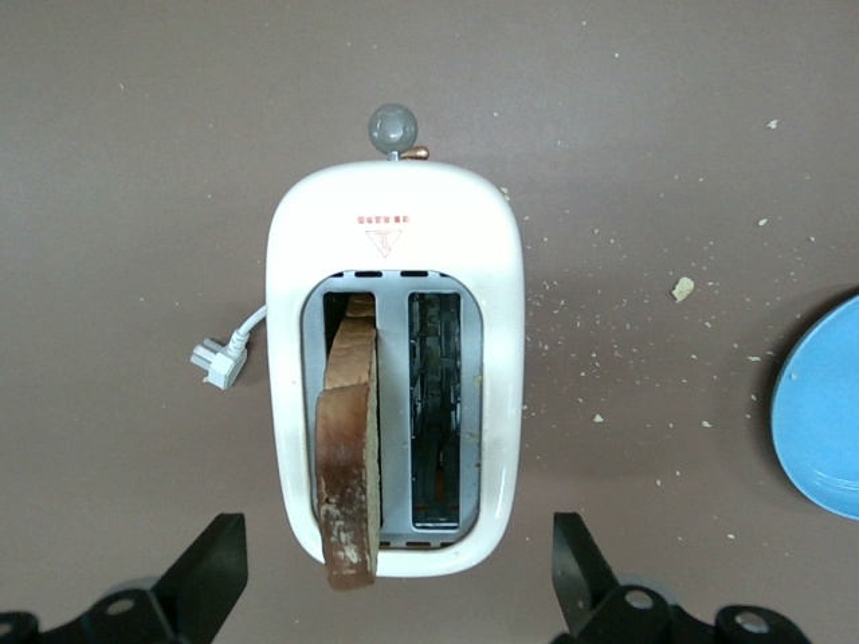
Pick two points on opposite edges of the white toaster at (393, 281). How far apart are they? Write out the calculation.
Actual span ≈ 24.4 cm
Opposite edges: (387, 106), (405, 575)
Apparent span = √((405 - 387)² + (575 - 106)²) = 469 px
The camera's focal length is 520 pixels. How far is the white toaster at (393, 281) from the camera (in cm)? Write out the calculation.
Distance = focal length × actual span / apparent span = 520 × 24.4 / 469 = 27.1 cm
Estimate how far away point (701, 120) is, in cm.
37.6
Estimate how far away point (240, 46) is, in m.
0.376
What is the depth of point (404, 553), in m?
0.279
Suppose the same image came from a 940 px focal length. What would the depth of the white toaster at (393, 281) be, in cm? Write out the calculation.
Distance = focal length × actual span / apparent span = 940 × 24.4 / 469 = 48.9 cm
